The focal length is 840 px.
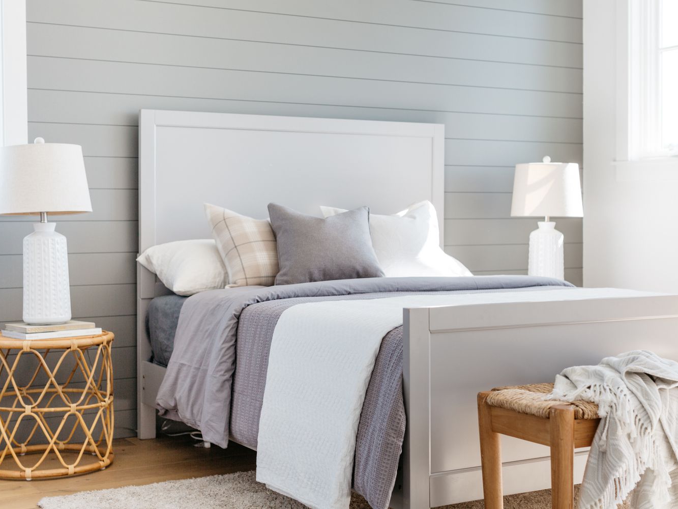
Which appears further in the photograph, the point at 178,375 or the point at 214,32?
the point at 214,32

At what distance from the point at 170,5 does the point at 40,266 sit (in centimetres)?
131

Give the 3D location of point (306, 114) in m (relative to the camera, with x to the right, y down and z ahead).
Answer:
(-0.15, -0.65, 3.90)

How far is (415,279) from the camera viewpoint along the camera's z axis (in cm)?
299

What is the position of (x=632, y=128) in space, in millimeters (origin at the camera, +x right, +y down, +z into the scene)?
(1488, -638, 4259)

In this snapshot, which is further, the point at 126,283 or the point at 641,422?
the point at 126,283

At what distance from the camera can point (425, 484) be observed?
1.94 metres

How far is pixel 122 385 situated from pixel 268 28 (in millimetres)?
1699

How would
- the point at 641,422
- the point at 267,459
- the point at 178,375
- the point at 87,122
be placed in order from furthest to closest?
the point at 87,122 → the point at 178,375 → the point at 267,459 → the point at 641,422

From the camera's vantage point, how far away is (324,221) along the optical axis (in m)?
3.23

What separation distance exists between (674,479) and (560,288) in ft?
3.67

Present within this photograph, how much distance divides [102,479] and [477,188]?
235 centimetres

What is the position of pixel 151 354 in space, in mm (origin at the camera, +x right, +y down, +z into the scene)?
(-765, 406, 3447)

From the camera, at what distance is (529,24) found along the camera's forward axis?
4.42 meters

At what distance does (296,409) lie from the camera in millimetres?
2214

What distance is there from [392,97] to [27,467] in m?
2.32

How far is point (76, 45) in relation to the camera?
3437 millimetres

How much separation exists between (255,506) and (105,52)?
6.55 feet

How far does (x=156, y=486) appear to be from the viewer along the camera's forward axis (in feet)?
9.03

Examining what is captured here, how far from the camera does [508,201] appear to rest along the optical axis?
4385 millimetres

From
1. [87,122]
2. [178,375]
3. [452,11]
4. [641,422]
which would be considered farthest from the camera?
[452,11]

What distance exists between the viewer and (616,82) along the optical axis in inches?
170

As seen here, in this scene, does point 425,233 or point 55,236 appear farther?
point 425,233
